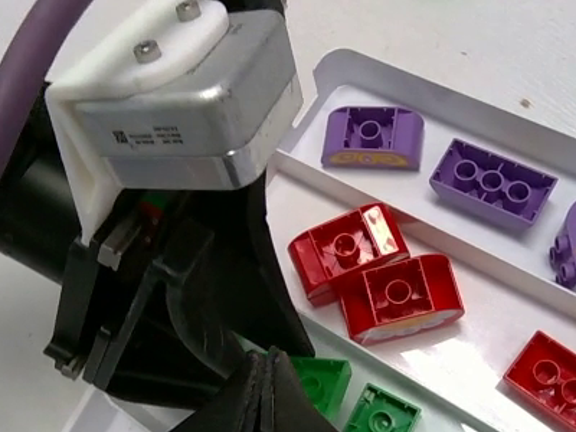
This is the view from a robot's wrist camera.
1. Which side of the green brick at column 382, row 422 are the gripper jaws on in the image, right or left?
left
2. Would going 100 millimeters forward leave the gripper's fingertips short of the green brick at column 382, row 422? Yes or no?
no
